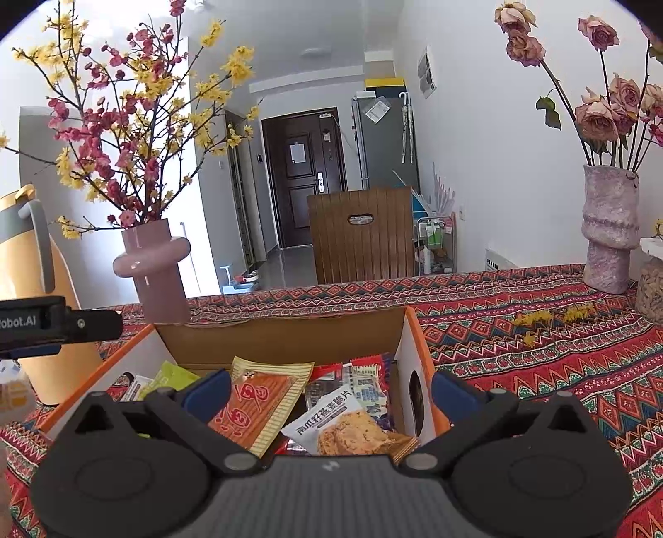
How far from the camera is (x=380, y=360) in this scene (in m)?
0.319

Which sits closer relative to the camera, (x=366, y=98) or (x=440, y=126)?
(x=440, y=126)

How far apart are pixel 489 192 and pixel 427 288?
102.9 cm

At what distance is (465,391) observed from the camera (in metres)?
0.098

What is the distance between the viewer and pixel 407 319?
30.6 centimetres

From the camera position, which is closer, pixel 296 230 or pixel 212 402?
pixel 212 402

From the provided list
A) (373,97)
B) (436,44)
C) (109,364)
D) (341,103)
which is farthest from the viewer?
(341,103)

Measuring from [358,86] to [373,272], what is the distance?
393.4 centimetres

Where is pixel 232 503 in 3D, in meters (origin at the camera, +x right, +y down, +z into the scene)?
(-0.017, 0.035, 0.042)

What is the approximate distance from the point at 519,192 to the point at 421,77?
1.534 m

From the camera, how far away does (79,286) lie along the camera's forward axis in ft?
9.583

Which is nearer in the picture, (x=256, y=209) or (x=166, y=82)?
(x=166, y=82)

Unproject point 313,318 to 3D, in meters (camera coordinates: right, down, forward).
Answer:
(-0.021, 0.021, 0.331)

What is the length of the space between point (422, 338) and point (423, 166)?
8.765 feet

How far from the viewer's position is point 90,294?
2937 millimetres

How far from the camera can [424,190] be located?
256.5 cm

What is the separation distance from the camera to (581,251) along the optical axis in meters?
0.660

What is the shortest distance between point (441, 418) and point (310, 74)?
4641 millimetres

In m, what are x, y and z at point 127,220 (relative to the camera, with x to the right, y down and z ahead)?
(-0.314, -0.120, 0.385)

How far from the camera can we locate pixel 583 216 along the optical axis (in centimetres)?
44.2

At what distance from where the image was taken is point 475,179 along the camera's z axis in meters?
1.402

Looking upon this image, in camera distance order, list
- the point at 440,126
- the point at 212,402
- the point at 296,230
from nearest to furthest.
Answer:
the point at 212,402 → the point at 440,126 → the point at 296,230

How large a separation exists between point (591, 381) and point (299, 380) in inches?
12.50
